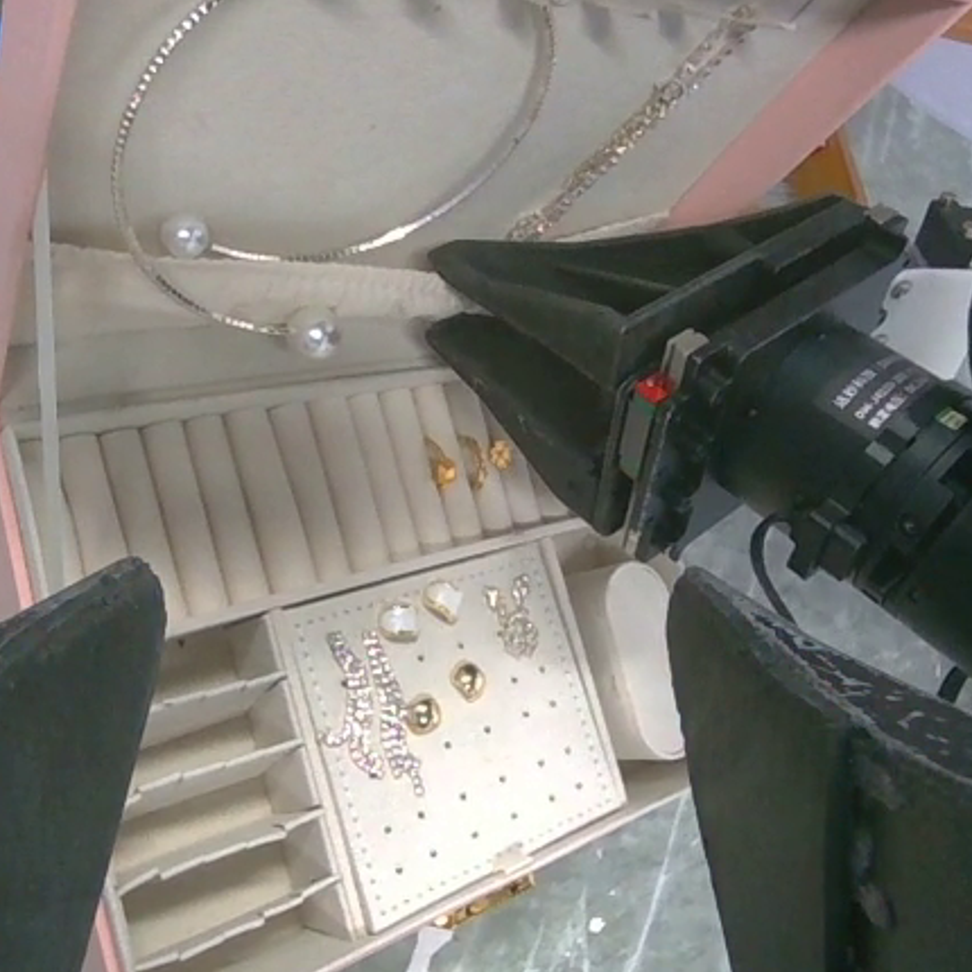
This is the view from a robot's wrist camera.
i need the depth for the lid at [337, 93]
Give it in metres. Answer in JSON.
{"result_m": 0.217}
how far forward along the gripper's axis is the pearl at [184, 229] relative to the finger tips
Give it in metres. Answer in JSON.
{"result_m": 0.111}
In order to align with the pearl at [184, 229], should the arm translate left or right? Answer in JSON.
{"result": "left"}
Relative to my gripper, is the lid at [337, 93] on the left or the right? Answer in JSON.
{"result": "left"}
